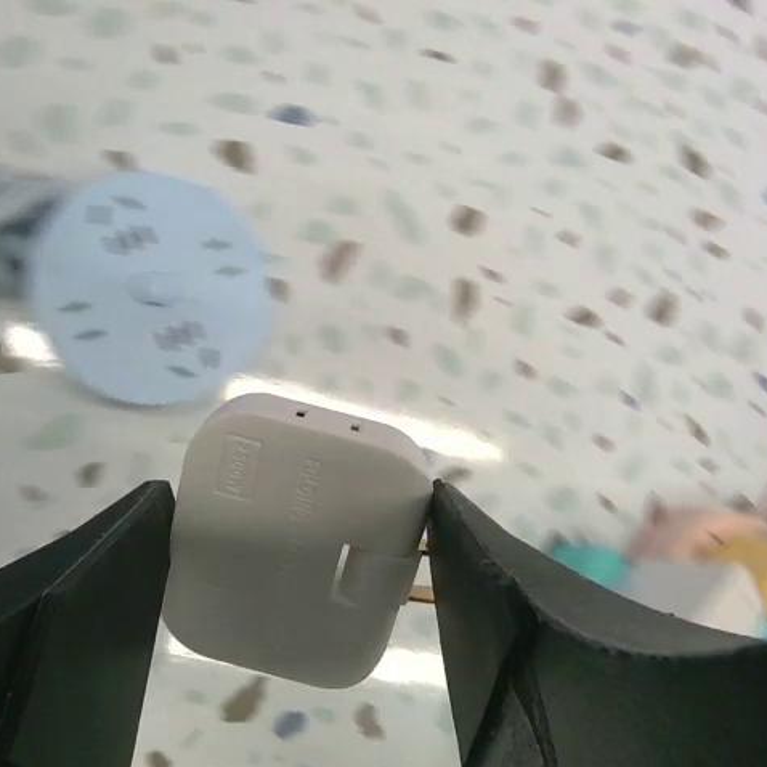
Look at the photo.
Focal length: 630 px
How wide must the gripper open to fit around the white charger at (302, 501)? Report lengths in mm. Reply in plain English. Around 54 mm across.
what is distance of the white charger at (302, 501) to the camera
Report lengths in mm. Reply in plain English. 133 mm from the camera.
